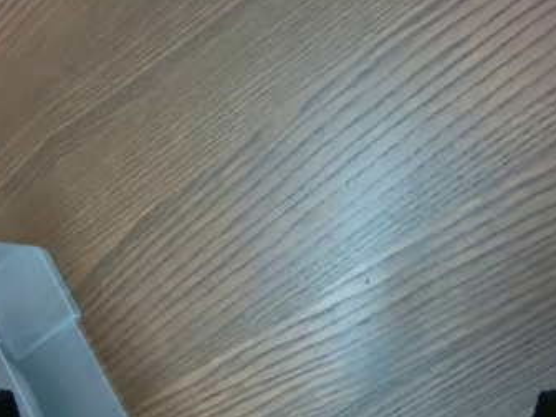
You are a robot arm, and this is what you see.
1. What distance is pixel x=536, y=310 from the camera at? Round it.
I'd estimate 13 inches.
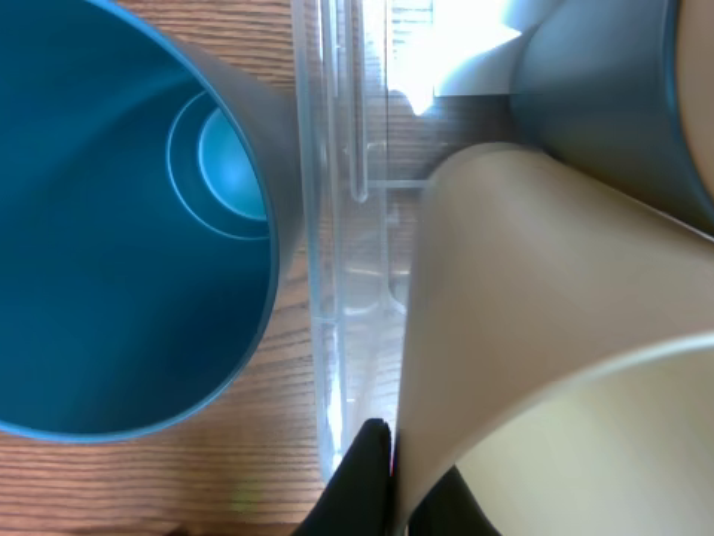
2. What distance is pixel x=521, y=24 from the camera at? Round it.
I'd estimate 9 inches.
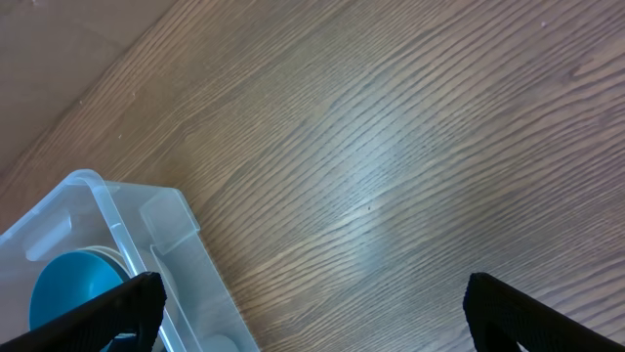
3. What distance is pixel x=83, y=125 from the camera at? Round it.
I'd estimate 19 inches.
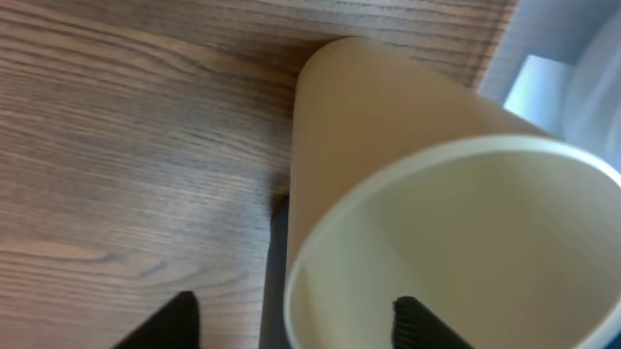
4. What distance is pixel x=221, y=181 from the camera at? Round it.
I'd estimate 11 inches.
